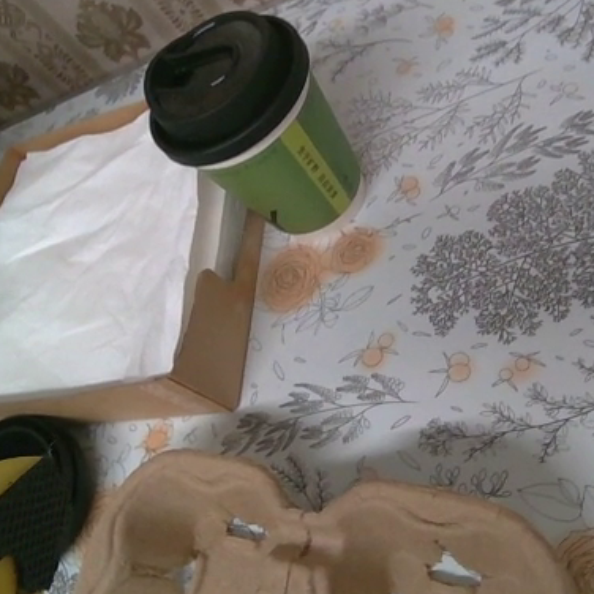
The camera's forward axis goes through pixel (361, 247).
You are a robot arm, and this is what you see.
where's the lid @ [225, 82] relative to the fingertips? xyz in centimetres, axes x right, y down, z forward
(-6.4, -11.1, 19.0)
